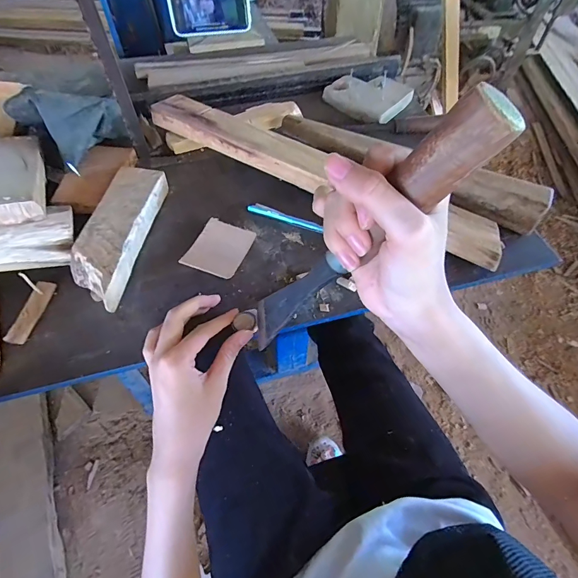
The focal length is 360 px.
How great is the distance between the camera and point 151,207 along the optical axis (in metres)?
0.43

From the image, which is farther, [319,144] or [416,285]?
[319,144]

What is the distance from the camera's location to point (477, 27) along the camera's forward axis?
5.312 ft

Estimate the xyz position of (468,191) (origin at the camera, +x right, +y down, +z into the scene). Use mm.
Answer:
(218, -118, 439)

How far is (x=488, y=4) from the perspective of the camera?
1.74 metres

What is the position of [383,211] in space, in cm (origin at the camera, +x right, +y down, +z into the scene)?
(4.9, -4.0, 18.5)

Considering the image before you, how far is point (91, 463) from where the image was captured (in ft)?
3.15

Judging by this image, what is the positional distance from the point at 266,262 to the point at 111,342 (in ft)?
0.59

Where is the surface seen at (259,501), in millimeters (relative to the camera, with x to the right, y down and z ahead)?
(-36, 255, 436)

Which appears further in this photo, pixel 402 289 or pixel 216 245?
pixel 216 245

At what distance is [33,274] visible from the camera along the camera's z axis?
0.38 metres

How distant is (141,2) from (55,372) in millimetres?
875

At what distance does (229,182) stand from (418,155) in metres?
0.35

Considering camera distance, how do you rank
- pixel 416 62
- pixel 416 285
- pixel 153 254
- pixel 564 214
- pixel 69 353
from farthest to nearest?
pixel 564 214
pixel 416 62
pixel 153 254
pixel 69 353
pixel 416 285

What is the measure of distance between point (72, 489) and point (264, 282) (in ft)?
2.96

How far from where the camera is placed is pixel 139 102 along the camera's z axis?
533 millimetres

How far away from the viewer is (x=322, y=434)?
1.04m

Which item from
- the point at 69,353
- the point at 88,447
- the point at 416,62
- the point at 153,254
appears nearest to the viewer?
the point at 69,353

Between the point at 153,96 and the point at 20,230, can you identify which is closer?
the point at 20,230

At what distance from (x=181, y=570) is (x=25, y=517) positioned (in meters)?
0.85

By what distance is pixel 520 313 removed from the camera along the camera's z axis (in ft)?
4.31

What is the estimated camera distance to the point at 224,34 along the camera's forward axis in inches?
28.65

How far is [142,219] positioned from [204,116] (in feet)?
0.60
